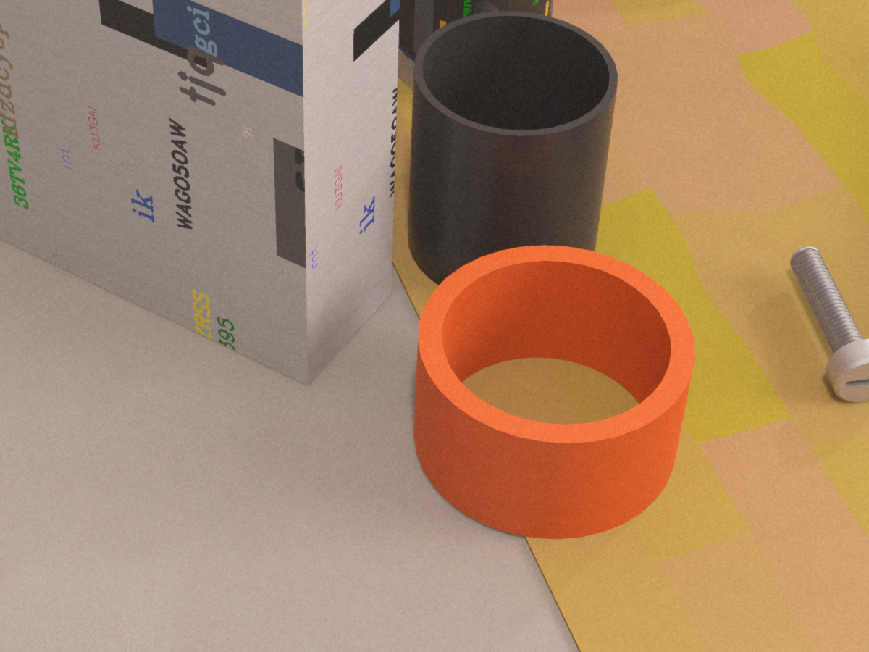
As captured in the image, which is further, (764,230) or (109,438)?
(764,230)

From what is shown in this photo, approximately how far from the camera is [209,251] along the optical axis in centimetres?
64.5

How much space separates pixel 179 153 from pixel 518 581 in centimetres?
18.1

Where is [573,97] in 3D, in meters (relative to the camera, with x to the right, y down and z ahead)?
(0.052, -0.086, 0.700)

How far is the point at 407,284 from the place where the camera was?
27.57 inches

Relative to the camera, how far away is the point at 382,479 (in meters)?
0.634

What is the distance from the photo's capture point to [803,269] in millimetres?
693

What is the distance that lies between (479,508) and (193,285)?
13.4 centimetres

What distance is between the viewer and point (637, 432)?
0.589 meters

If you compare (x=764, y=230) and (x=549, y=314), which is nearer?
(x=549, y=314)

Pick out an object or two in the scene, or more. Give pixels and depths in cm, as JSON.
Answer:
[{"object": "mug", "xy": [505, 169], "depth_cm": 64.8}]

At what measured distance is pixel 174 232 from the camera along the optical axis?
2.131ft

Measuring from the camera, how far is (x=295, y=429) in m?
0.649

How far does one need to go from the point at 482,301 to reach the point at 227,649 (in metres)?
0.150

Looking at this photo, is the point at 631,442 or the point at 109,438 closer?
the point at 631,442

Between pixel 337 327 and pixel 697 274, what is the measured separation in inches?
5.67

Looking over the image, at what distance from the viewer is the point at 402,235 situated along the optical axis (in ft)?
2.361

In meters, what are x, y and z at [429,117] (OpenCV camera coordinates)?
(-0.002, -0.073, 0.653)
